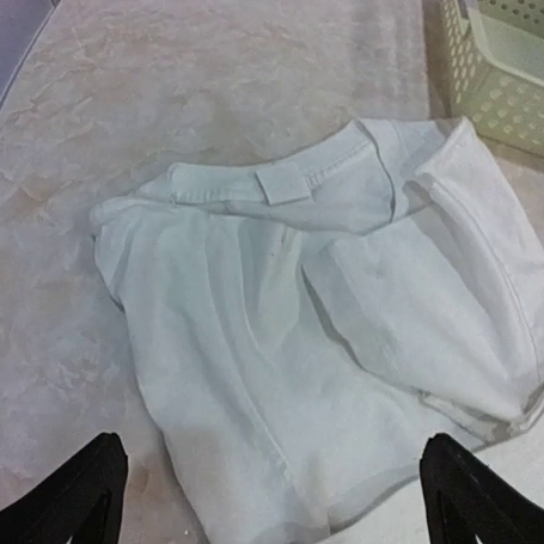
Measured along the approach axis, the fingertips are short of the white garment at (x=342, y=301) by 13.5 cm.
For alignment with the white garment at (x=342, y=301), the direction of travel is right.
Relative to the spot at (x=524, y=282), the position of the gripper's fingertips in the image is lower.
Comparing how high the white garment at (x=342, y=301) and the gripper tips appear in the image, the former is higher.
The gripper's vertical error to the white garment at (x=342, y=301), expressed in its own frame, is 3.7 cm down.
